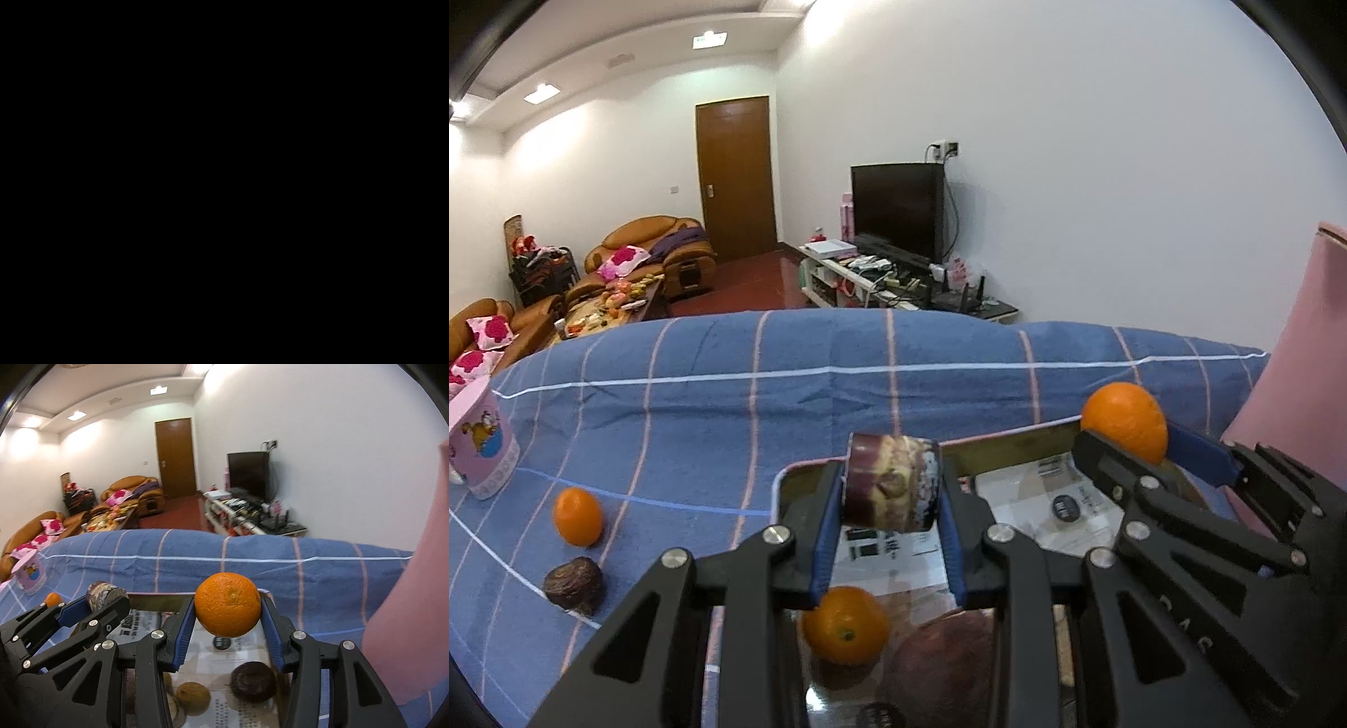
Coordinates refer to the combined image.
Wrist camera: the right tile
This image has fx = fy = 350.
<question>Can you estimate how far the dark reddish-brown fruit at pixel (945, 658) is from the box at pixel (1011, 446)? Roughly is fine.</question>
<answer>About 12 centimeters apart.</answer>
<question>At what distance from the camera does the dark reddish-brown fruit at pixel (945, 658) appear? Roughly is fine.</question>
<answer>The dark reddish-brown fruit at pixel (945, 658) sits about 8 centimeters away.</answer>
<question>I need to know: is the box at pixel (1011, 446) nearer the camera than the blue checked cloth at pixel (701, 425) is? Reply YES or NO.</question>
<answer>YES</answer>
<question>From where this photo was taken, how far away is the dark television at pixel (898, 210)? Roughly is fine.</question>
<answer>It's about 150 centimeters away.</answer>
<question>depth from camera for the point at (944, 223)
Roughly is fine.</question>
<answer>Roughly 144 centimeters.</answer>
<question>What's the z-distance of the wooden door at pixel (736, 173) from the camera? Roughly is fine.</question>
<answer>Looks like 320 centimeters.</answer>
